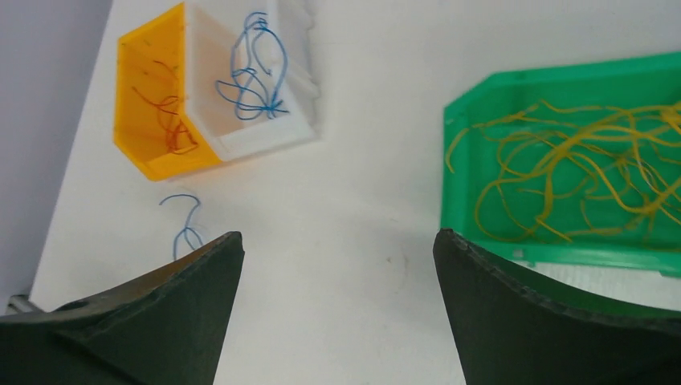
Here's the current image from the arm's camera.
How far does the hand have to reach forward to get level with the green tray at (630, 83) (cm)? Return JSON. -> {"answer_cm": 9.7}
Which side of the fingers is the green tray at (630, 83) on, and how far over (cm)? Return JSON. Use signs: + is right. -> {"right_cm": 17.1}
